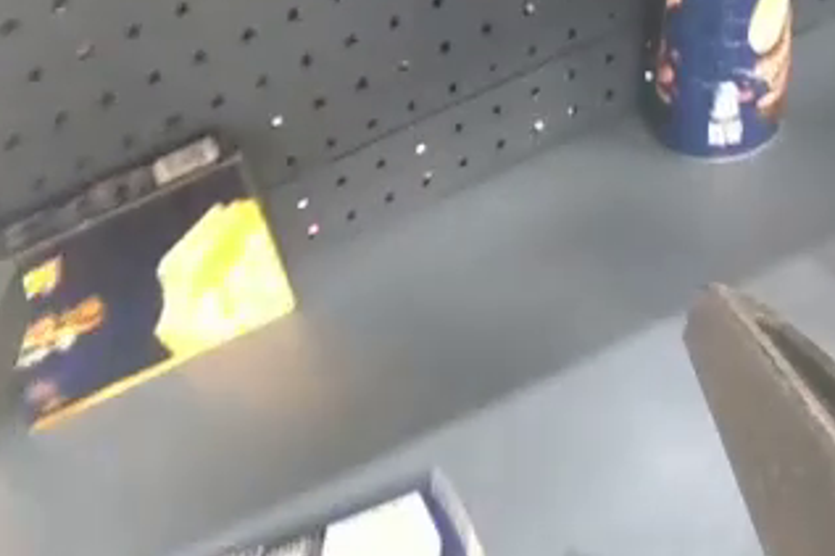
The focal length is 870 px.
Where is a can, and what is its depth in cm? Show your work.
Position in the image: (717, 77)
Opposite edges: (658, 8), (792, 17)
Apparent size = sqrt((792 - 658)^2 + (17 - 8)^2) = 134 px
Actual size ≈ 6.4 cm
Distance from the camera = focal length * actual size / apparent size = 870 * 6.4 / 134 = 41.6 cm
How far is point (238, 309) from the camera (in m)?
0.46
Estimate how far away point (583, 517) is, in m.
0.35
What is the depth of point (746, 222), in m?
0.45
